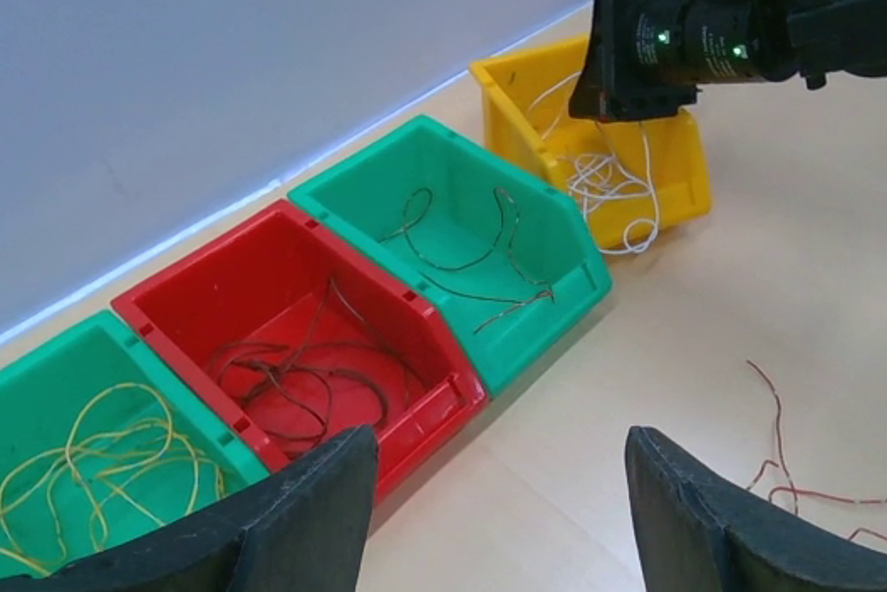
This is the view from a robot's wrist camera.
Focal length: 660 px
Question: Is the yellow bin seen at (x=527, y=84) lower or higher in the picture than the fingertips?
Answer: higher

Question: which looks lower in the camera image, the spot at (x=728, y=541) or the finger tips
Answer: the spot at (x=728, y=541)

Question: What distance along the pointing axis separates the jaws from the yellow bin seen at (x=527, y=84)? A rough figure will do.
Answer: ~0.42 meters

